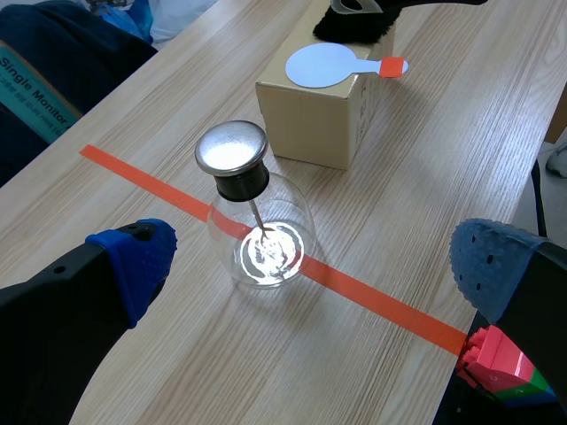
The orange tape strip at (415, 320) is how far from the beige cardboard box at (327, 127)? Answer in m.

0.200

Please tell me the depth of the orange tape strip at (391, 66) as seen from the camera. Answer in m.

0.319

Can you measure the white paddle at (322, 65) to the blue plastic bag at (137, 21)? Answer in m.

2.008

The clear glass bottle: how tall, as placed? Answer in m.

0.154

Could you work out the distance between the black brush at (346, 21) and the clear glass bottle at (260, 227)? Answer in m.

0.241

